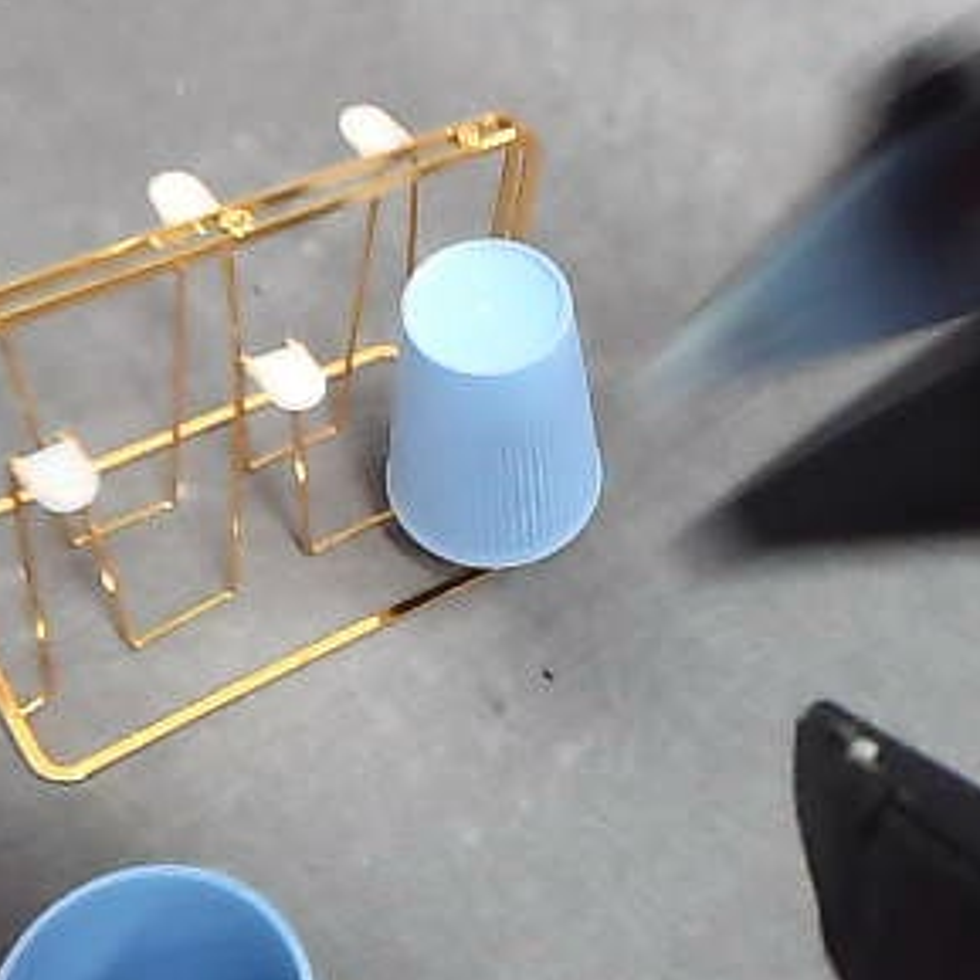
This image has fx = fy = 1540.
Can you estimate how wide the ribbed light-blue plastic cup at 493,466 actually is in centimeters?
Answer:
6.7 centimeters
